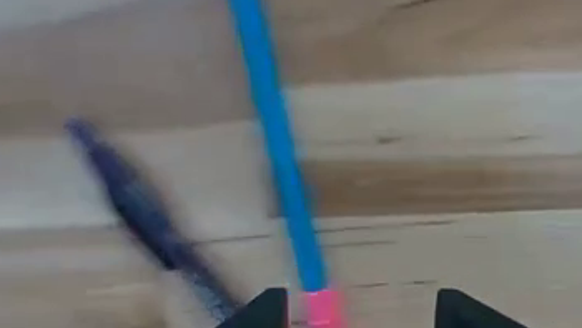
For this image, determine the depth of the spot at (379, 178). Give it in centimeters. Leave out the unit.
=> 18.3
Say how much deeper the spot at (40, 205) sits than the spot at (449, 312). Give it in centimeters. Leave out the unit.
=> 11.0
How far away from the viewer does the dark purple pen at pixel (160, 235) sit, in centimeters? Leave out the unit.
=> 19.3
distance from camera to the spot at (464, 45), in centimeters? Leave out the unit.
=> 17.7
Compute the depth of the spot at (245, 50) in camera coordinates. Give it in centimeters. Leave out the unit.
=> 18.4
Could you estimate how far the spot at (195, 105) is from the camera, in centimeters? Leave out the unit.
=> 19.0
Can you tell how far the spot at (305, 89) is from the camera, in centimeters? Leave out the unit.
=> 18.5
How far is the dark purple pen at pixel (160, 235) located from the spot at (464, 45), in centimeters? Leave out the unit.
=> 12.2
